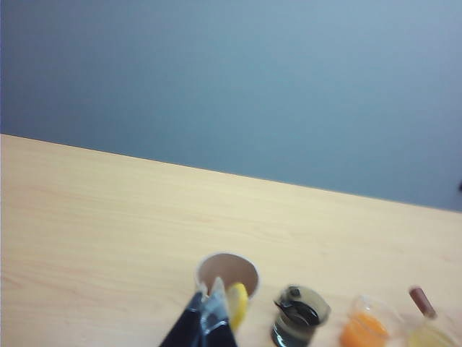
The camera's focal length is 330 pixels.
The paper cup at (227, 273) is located 12 inches from the end effector's fingertips.
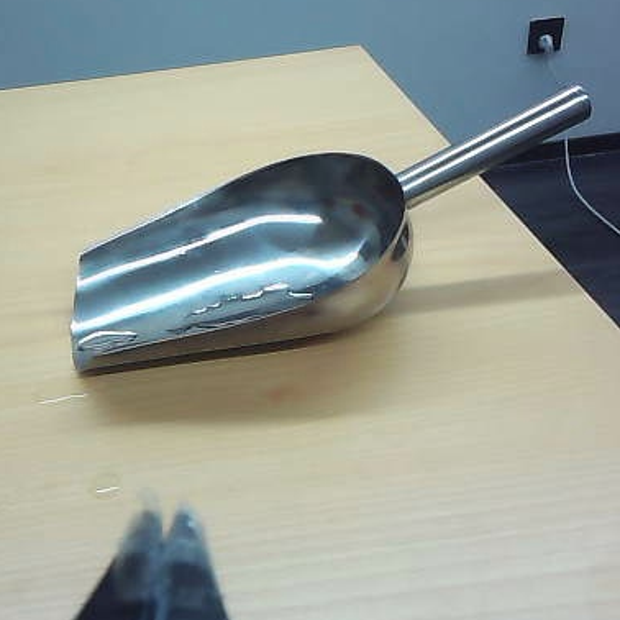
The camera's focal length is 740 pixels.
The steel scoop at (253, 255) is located 11 inches from the end effector's fingertips.
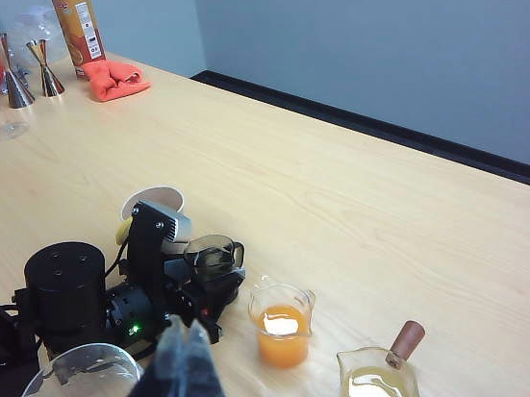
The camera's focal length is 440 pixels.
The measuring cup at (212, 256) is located 16 inches from the end effector's fingertips.
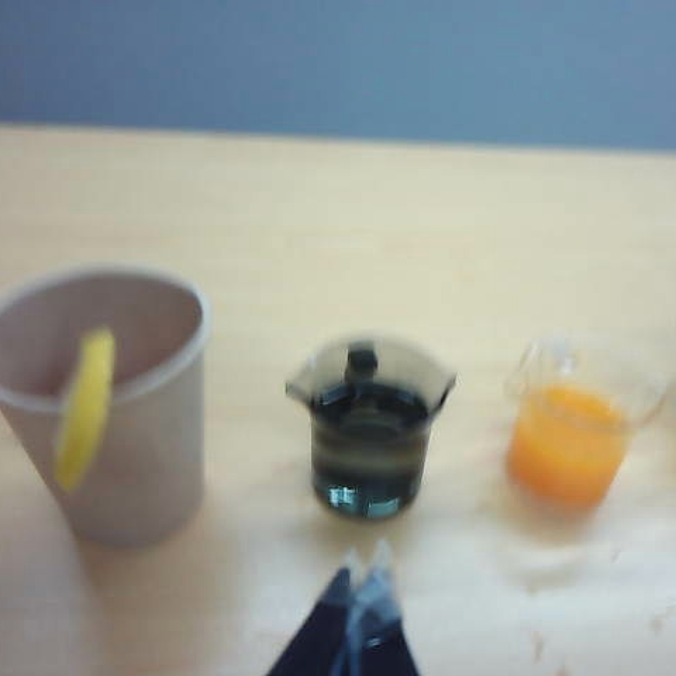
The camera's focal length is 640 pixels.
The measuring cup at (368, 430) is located 6 inches from the end effector's fingertips.
